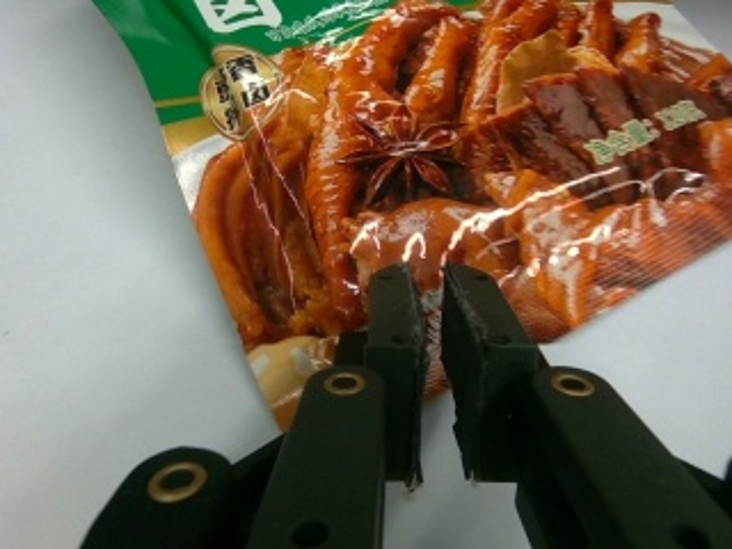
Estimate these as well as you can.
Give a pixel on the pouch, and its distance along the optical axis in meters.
column 492, row 138, 0.134 meters

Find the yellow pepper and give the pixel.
The camera can't see the yellow pepper from here.

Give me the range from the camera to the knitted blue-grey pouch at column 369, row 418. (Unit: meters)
I can't tell, because I don't see any knitted blue-grey pouch.

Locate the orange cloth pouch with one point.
I'd need a view that shows the orange cloth pouch, and this one doesn't.

